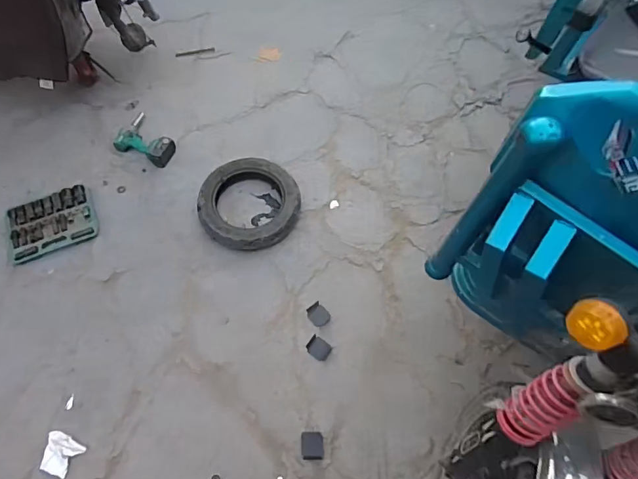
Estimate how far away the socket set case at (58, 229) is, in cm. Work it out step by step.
Edge pixels: (8, 239), (94, 209)
Actual size ~ 34.2 cm
Apparent size = sqrt((94 - 8)**2 + (239 - 209)**2) = 91 px
Focal length ~ 440 px
Depth = focal length * actual size / apparent size = 440 * 34.2 / 91 = 165.4 cm
